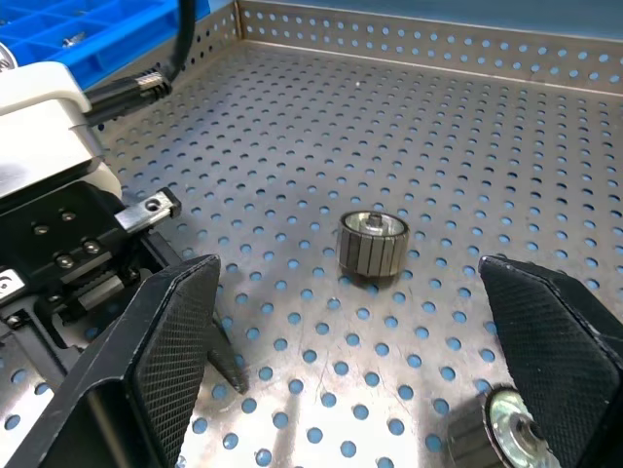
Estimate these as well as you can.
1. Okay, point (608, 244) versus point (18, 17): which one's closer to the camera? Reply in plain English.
Between point (608, 244) and point (18, 17), the one more in the foreground is point (608, 244).
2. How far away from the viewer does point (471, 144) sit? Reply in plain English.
In camera coordinates, point (471, 144) has a depth of 28.3 cm.
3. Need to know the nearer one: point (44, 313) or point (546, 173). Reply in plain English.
When point (44, 313) and point (546, 173) are compared by distance to the camera, the closer is point (44, 313).
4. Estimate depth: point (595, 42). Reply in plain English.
In camera coordinates, point (595, 42) has a depth of 31.7 cm.
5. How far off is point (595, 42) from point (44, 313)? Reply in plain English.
The 3D distance between point (44, 313) and point (595, 42) comes to 42.5 cm.
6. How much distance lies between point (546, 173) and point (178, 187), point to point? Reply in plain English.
The vector from point (546, 173) to point (178, 187) has a length of 25.3 cm.
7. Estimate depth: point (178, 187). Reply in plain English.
The camera sees point (178, 187) at a depth of 26.6 cm.
